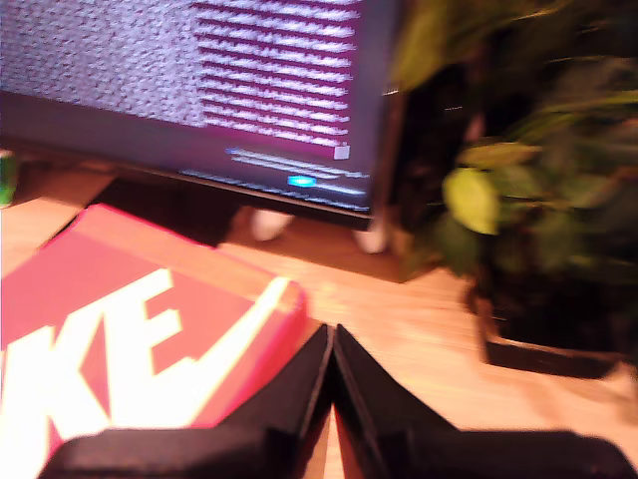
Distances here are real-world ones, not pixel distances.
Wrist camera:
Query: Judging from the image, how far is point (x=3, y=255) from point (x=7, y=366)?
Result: 29.2 cm
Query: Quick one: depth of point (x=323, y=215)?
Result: 40.8 cm
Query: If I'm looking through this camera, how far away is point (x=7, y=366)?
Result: 29.4 cm
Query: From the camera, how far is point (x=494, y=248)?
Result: 39.6 cm
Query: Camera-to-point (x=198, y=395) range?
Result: 28.5 cm
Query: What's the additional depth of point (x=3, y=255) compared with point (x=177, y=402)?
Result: 24.5 cm
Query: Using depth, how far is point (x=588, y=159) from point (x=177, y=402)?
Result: 30.2 cm
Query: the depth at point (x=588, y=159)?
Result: 29.5 cm
